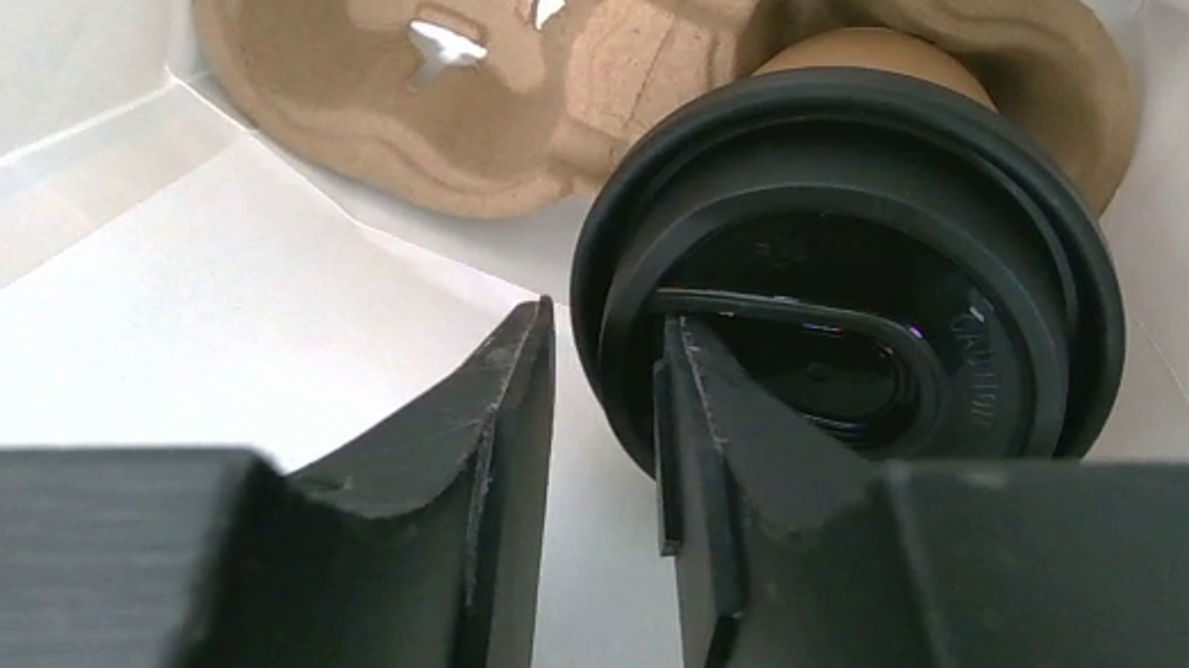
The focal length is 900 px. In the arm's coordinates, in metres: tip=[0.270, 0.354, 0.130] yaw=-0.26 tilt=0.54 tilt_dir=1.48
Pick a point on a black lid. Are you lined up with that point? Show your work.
Black lid: at (848, 247)
Spot straight below the gripper: (606, 327)
Gap right in the image ≈ 0.038 m
Gap up in the image ≈ 0.018 m
Image right, in the arm's axes = (cos(yaw), sin(yaw)) = (cos(-0.26), sin(-0.26)) = (0.966, -0.257)
Image up, in the arm's axes = (-sin(yaw), cos(yaw)) = (0.257, 0.966)
Move = gap right · image right + gap up · image up = 0.038 · (0.966, -0.257) + 0.018 · (0.257, 0.966) = (0.041, 0.008) m
Goal = tip + move = (0.270, 0.354) + (0.041, 0.008) = (0.311, 0.362) m
Distance to move = √(0.041² + 0.008²) = 0.042 m
Lined up (within 0.02 m)? 0.042 ≥ 0.02, so no
